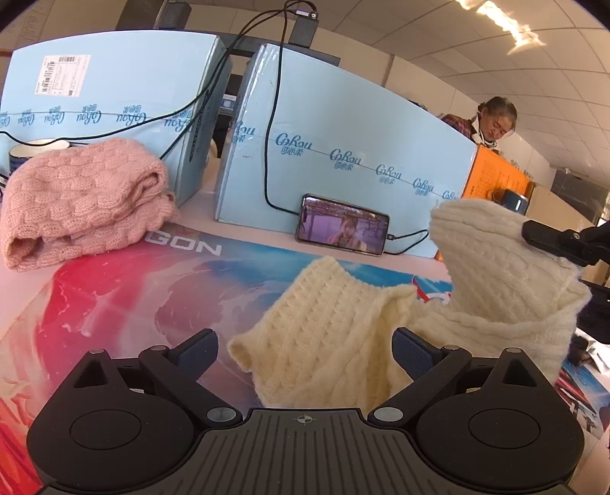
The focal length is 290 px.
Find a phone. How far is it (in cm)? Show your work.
Pixel: (327, 222)
Opposite edges: (338, 248), (347, 203)
Span in pixels = √((347 − 338)² + (248 − 203)²) = 46 px
Physical span ≈ 7.7 cm
Distance from the camera = focal length × physical span ÷ span in pixels = 290 × 7.7 ÷ 46 = 48.5 cm
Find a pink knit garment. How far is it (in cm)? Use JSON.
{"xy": [71, 203], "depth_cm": 20.3}
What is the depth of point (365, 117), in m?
0.412
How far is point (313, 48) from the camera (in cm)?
329.6
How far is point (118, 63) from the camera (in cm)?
28.5
